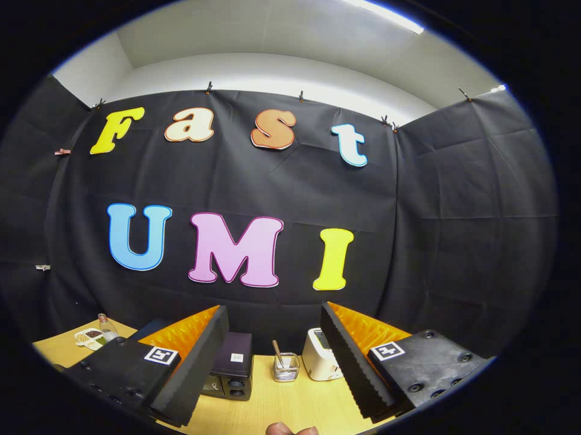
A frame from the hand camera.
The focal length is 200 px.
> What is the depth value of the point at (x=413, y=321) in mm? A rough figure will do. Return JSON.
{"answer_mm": 757}
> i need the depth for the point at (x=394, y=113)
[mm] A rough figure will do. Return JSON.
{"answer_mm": 1088}
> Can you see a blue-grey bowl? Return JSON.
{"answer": false}
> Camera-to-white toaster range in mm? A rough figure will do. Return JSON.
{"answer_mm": 421}
